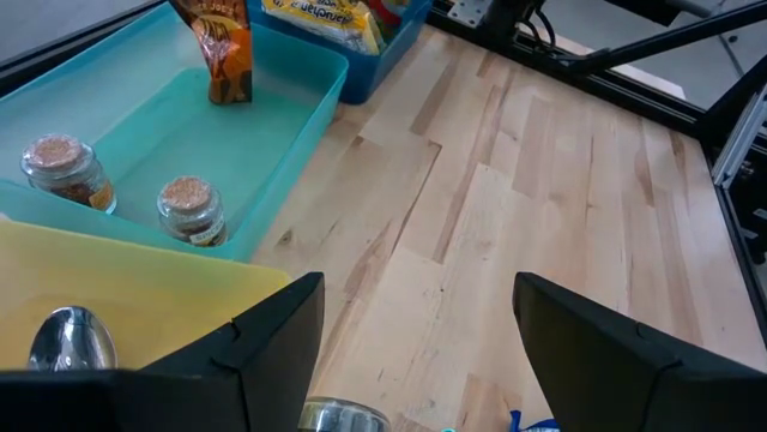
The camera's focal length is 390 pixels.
For alignment with the metal spoon at (73, 347), how much vertical motion in the tool frame does the gripper need, in inches? A rough figure will do.
3 inches down relative to the gripper axis.
wrist view, how much up or down to line the jaws with the orange packet at (217, 19), in inches? A rough figure will do.
A correction of 4 inches up.
Give the sideways, vertical and forward/back distances from the fingertips to the teal tray at (121, 97). Report lengths in inches. A rough figure will do.
10 inches left, 2 inches up and 11 inches forward to get there.
Left/right offset of the metal spoon at (73, 347) with respect to the end effector, in inches? A rough figure will do.
Approximately 7 inches left.
